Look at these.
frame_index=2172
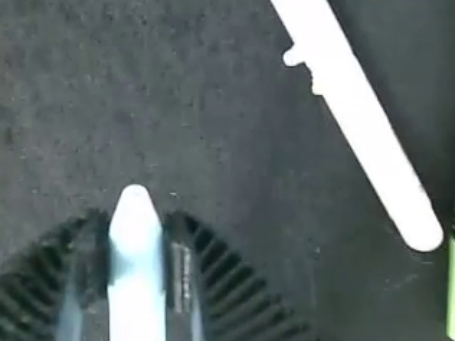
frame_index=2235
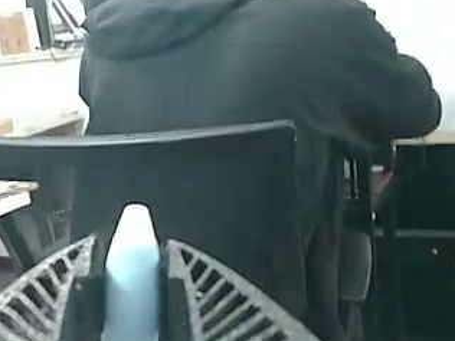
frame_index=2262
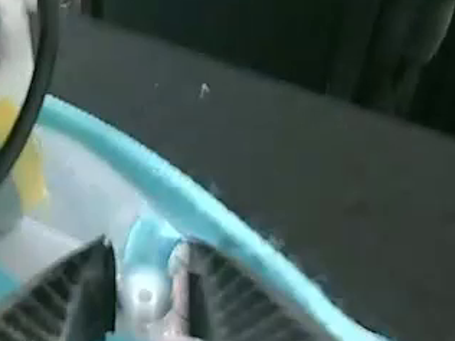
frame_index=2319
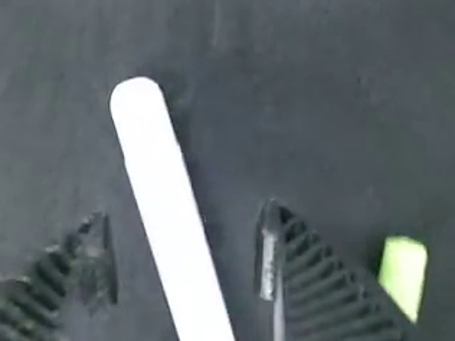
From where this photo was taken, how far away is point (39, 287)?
10.4 centimeters.

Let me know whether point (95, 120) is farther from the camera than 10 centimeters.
yep

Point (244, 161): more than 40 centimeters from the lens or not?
nope

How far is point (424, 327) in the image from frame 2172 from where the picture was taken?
Estimated at 23.8 centimeters.

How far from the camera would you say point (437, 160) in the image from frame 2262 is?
Roughly 43.4 centimeters.

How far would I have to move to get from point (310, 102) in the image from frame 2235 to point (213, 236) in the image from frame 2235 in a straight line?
roughly 19.3 centimeters

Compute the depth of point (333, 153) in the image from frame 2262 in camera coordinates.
About 43.0 centimeters from the camera.

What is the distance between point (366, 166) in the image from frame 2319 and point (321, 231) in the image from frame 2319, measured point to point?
Straight line: 1.9 centimeters.

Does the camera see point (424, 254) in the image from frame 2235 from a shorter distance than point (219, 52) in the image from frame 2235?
nope

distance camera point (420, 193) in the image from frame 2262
40.6 centimeters from the camera.

